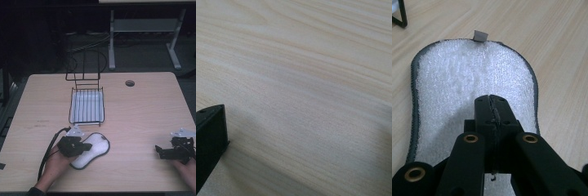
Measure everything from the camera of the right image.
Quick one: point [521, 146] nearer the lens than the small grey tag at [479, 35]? Yes
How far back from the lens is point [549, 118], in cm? 14.9 centimetres
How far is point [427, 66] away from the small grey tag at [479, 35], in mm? 57 millimetres
